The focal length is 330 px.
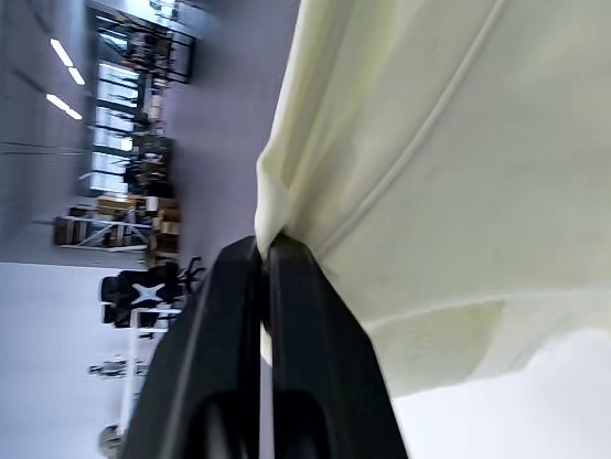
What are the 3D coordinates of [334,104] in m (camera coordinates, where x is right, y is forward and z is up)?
(0.008, 0.095, 0.035)

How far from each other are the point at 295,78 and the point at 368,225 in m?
0.05

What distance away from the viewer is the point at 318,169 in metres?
0.09

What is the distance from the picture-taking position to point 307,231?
92 millimetres

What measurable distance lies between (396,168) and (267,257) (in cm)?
5.1

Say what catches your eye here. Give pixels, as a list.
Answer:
- cloth [456, 124]

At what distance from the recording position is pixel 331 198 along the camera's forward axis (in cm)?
9.5

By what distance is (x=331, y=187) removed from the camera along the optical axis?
95 millimetres

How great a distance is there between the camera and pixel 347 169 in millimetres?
97

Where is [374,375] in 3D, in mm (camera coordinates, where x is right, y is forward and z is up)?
(12, 58, -26)

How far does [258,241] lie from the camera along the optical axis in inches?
3.11

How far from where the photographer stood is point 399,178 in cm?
10.3

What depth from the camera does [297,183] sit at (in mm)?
89
